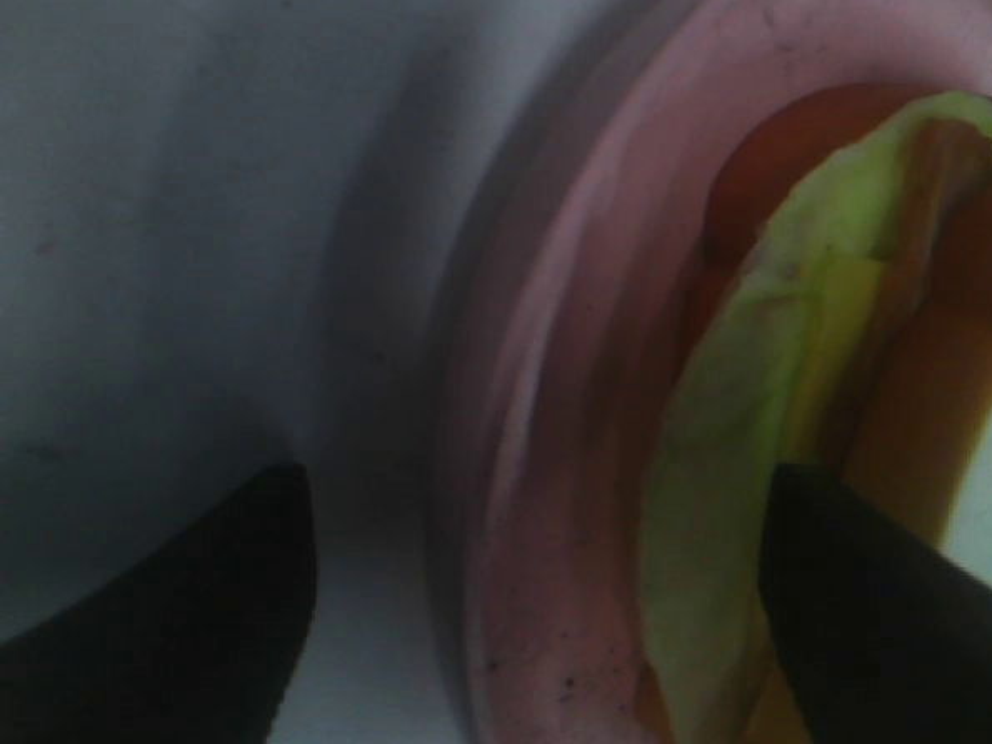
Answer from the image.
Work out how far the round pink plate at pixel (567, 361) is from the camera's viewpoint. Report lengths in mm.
144
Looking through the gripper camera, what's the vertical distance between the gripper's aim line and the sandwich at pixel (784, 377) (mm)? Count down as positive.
-11
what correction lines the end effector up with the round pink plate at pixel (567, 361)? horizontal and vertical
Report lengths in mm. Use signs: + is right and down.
6, -13
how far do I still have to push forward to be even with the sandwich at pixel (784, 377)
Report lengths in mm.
27
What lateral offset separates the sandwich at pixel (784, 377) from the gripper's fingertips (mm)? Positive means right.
43
